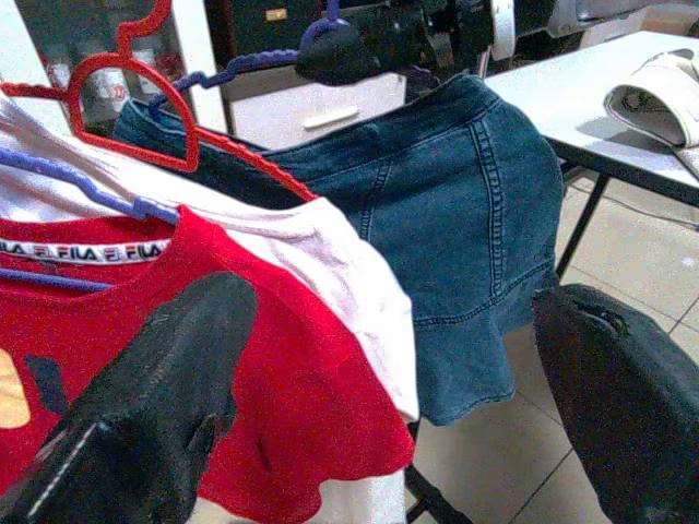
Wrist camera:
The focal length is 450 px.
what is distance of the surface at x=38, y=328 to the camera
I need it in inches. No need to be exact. The surface at x=38, y=328 sits about 10 inches away.
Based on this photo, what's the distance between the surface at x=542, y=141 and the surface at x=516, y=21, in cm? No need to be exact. It comes to 10 centimetres.
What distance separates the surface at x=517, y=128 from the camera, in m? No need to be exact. I'd say 0.33 metres.
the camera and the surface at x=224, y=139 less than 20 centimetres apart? no
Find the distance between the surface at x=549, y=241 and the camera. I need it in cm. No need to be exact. Its depth is about 40 centimetres.
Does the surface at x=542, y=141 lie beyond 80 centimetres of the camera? no
